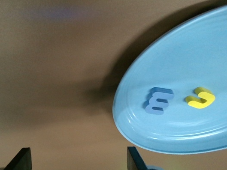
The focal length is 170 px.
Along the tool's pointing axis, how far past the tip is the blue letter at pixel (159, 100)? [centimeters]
2.8

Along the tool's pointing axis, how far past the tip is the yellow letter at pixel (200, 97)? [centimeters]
2.8

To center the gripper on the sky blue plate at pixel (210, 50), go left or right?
right

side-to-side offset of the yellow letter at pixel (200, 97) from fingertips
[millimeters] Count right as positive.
+137

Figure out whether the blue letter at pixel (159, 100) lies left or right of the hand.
right

